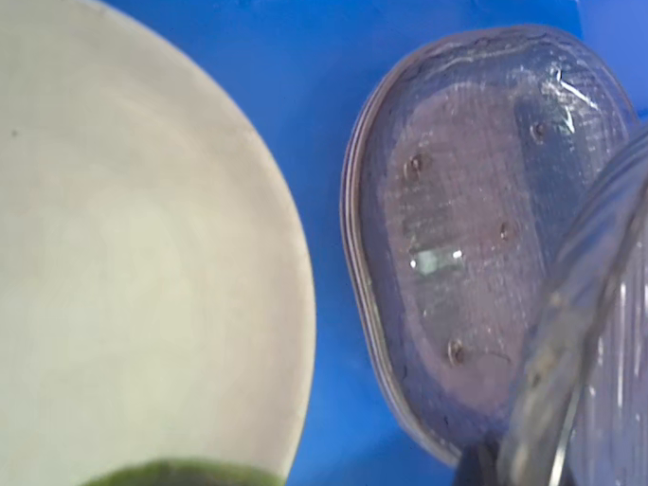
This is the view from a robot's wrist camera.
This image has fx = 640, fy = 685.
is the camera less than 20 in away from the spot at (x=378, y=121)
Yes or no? yes
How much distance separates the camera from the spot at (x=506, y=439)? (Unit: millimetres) about 89 mm
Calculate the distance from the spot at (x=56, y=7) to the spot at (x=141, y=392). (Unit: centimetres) about 8.3 cm
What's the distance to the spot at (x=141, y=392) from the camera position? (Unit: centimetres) about 17.5 cm
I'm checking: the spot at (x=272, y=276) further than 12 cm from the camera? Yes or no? yes
